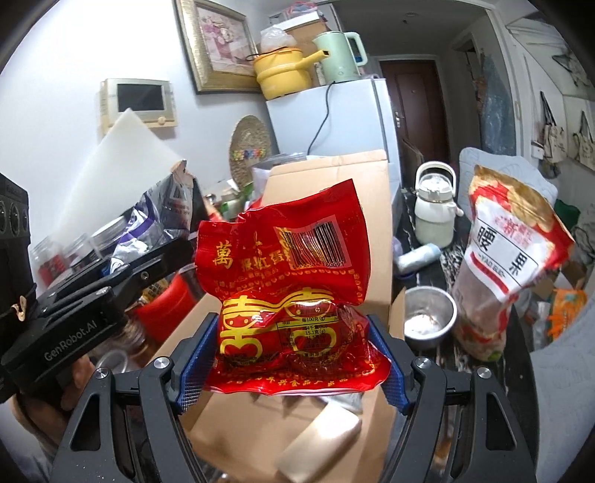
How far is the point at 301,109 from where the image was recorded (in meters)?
0.806

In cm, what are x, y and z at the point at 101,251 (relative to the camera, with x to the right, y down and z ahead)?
(-26.0, -0.3, 23.1)

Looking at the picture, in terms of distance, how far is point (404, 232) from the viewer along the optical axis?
1.811ft

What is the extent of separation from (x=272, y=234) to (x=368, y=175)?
0.976 feet

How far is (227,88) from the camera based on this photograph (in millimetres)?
670

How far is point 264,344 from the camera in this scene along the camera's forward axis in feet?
0.293

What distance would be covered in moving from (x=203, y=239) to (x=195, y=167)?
0.632 meters

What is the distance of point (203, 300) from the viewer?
0.315 meters

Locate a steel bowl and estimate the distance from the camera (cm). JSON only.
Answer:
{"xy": [427, 316], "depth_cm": 31.6}

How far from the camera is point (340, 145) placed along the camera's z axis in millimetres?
850

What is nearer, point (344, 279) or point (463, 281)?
point (344, 279)

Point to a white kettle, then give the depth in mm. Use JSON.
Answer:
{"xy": [435, 207], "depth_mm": 406}

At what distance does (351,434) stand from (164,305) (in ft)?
0.966

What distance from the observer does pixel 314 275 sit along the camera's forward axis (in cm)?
9.8

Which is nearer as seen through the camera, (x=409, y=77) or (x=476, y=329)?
(x=476, y=329)

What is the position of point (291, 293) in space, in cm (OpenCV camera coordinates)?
(-0.1, 1.7, 9.7)

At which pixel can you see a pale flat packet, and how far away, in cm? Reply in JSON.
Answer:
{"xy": [319, 442], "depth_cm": 17.6}

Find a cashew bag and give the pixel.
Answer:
(510,260)

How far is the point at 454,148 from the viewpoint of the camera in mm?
2517

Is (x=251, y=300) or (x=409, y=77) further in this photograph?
(x=409, y=77)

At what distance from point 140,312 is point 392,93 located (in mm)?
3889
